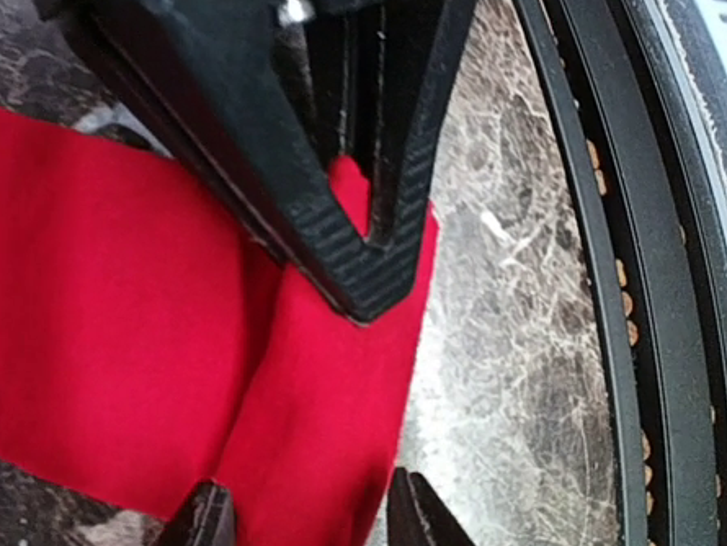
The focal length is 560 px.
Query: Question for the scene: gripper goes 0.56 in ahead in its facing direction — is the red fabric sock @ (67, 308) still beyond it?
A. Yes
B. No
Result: A
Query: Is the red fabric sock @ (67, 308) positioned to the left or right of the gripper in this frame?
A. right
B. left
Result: B
